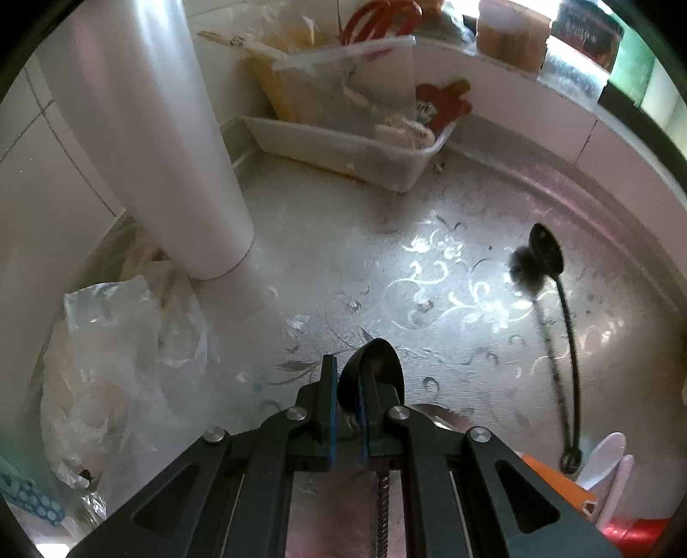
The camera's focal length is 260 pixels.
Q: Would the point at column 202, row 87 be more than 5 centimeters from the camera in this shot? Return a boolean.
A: True
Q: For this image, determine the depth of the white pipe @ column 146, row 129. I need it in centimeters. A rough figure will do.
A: 8 centimeters
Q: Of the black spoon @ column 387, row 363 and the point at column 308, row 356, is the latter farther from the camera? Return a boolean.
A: True
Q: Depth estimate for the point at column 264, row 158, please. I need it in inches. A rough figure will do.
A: 10 inches
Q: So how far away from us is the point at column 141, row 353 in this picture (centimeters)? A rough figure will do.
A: 11 centimeters
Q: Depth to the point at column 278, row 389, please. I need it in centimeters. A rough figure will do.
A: 15 centimeters
